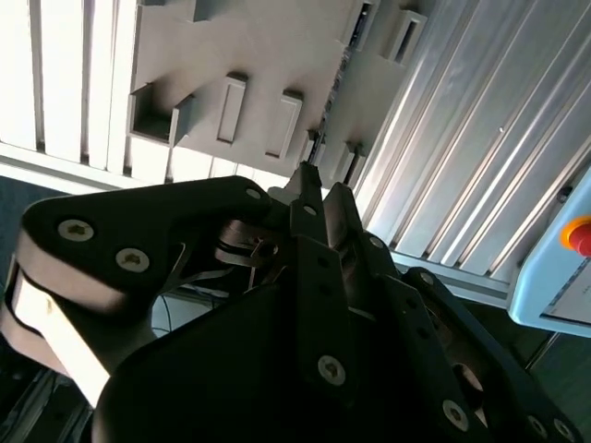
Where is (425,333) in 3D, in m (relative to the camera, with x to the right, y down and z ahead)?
(0.032, 0.028, 0.088)

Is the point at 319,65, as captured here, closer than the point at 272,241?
No

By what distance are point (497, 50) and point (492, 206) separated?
0.147m

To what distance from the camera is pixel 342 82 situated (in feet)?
0.978

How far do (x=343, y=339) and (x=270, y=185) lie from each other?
286 millimetres

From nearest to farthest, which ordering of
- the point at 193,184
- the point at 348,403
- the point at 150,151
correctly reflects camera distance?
the point at 348,403, the point at 193,184, the point at 150,151

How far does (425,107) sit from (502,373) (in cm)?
26.5

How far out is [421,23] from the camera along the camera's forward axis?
0.254m

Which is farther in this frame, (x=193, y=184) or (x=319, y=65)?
(x=319, y=65)

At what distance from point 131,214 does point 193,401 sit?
1.78 inches

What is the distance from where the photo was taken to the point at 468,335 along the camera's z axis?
0.343 ft

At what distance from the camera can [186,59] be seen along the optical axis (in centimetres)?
29.1

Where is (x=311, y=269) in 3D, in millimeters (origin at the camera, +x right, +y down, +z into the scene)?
(4, 13, 92)

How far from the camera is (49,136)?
333 millimetres

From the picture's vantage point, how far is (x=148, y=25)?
278 mm

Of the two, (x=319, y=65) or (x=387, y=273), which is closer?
(x=387, y=273)

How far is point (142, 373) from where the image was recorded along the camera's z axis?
0.058m

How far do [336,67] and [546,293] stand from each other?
311 mm

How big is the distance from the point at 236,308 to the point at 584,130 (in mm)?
375

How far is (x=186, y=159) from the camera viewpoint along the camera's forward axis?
34.3 cm

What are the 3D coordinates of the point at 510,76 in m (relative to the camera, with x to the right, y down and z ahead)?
(0.178, -0.118, 0.299)

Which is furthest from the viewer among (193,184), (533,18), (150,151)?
(150,151)

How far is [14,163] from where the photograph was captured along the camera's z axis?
0.348 metres
